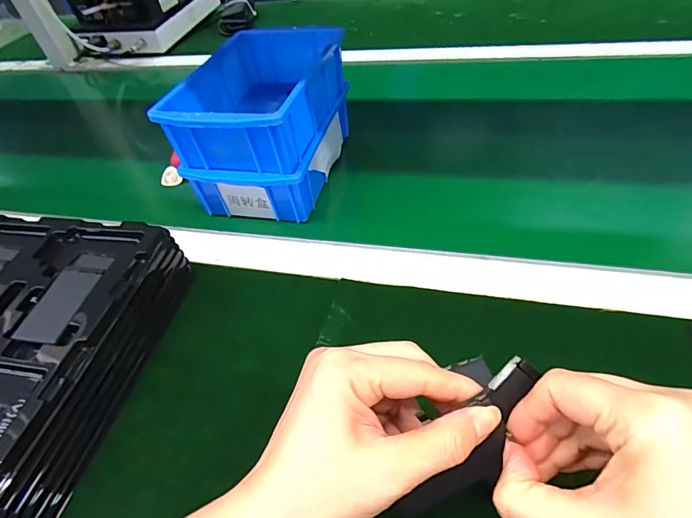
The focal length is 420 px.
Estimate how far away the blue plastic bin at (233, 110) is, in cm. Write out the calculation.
Edges: (150, 109), (337, 107)
True span ~ 20.5 cm
Apparent span = sqrt((337 - 150)**2 + (109 - 107)**2) = 187 px
Depth = focal length * true span / apparent span = 420 * 20.5 / 187 = 46.0 cm
